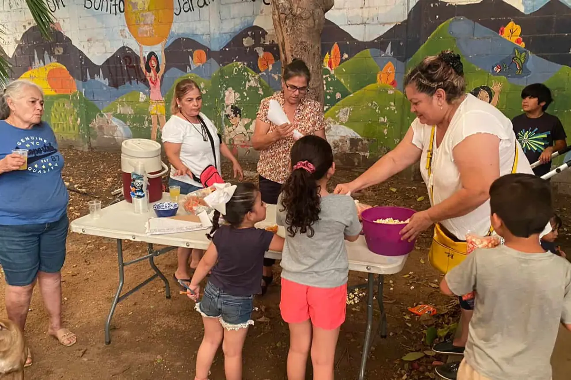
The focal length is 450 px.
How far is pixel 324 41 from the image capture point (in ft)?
19.9

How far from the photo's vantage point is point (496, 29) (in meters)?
5.21

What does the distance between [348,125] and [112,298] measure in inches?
154

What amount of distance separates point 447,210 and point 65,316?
9.32 feet

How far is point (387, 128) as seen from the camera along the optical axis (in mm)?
6035

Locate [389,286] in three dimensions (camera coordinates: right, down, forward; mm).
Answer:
(848, 787, 3654)

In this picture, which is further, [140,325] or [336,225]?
[140,325]

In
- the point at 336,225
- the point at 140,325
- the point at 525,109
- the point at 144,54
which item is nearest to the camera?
the point at 336,225

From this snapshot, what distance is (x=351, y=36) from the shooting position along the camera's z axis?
594 centimetres

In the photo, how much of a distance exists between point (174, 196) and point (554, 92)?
4.49 metres

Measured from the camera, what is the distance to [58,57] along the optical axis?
8.01m

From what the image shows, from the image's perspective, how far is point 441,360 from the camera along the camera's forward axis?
8.78ft

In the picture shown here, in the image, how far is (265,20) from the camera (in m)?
6.34

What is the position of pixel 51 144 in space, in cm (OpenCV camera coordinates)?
(-140, -27, 268)

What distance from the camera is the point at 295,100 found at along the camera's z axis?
10.4ft

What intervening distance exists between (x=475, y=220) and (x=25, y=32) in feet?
28.9

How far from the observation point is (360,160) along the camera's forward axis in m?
6.31

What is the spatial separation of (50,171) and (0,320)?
89 cm

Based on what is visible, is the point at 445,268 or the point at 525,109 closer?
the point at 445,268

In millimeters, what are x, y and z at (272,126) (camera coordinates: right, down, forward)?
(-90, -454, 3189)

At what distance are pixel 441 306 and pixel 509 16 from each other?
366 centimetres

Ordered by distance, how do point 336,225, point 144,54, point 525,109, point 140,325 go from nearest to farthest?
point 336,225 → point 140,325 → point 525,109 → point 144,54
